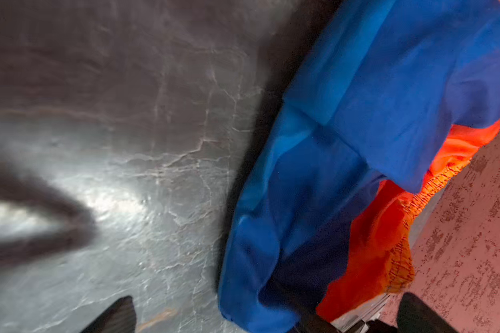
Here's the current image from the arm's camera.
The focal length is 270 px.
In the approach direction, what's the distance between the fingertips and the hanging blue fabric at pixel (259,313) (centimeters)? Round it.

The hanging blue fabric at pixel (259,313): 3cm.

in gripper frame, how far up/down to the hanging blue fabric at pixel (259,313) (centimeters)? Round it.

The gripper should go 4cm down.

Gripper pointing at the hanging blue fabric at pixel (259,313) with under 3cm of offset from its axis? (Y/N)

N.

